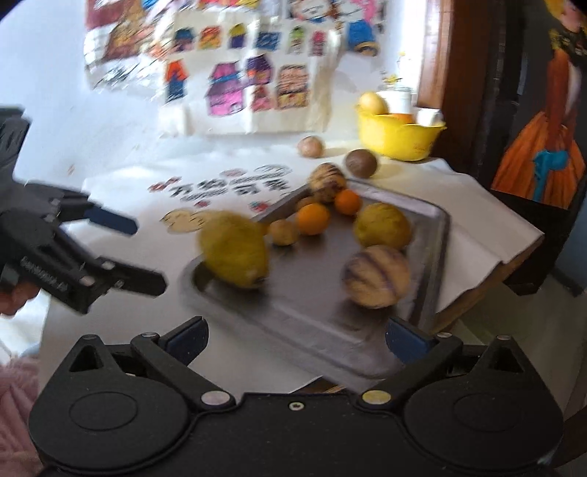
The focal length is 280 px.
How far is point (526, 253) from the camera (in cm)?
31.5
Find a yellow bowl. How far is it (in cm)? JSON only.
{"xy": [384, 134], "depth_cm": 49.3}
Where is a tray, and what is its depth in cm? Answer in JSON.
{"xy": [302, 317], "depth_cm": 20.7}
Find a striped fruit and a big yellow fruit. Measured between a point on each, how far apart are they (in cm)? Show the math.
Striped fruit: pixel (376, 277), depth: about 19.7 cm
Big yellow fruit: pixel (233, 247), depth: about 20.2 cm
Offset across the image: about 10.8 cm
Depth offset = 20.2 - 19.7 = 0.5 cm
Straight-line distance = sqrt(offset across the image^2 + depth offset^2) = sqrt(10.8^2 + 0.5^2) = 10.8 cm
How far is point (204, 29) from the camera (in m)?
0.345
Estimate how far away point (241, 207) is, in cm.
34.1
